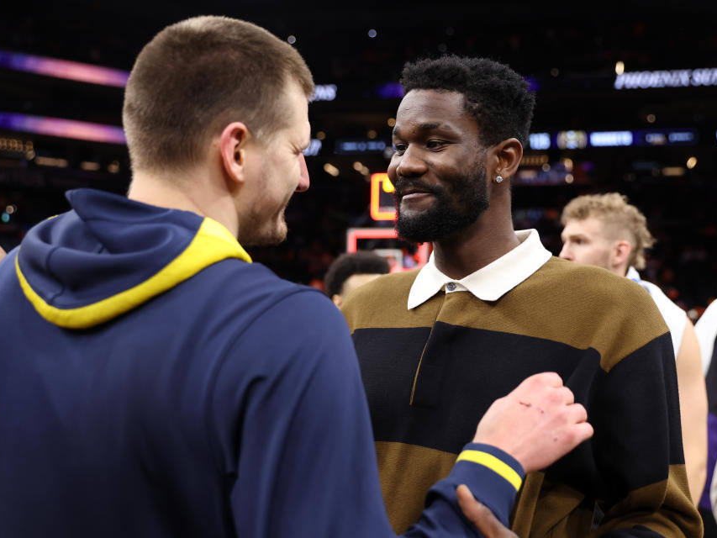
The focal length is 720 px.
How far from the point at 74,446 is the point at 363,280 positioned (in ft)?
11.9

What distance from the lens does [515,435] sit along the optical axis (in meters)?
1.08

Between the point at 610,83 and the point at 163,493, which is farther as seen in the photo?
the point at 610,83

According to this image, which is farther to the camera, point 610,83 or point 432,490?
point 610,83

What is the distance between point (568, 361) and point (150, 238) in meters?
0.94

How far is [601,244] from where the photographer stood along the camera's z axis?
3.76 metres

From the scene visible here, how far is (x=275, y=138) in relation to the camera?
1.13m

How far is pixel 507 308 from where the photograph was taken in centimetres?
162

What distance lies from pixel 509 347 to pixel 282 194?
0.67m

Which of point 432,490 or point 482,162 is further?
point 482,162

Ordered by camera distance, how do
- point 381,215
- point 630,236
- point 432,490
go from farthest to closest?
point 381,215 → point 630,236 → point 432,490

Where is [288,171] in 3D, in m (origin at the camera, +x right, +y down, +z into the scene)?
(-0.11, -0.16, 1.16)

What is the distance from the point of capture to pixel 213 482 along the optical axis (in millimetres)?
887

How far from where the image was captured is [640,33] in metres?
21.3

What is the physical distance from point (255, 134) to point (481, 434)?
0.57 meters

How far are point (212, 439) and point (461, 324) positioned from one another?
0.86m

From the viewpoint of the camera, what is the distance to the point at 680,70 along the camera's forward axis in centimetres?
1948

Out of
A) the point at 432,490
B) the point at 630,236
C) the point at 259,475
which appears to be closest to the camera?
the point at 259,475

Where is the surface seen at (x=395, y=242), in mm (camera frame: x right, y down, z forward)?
(422, -301, 8174)

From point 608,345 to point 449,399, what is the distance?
35cm

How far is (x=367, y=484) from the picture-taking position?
2.97 feet

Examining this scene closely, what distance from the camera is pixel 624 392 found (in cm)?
146

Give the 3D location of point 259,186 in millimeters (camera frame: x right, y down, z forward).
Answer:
(-156, -130, 1130)
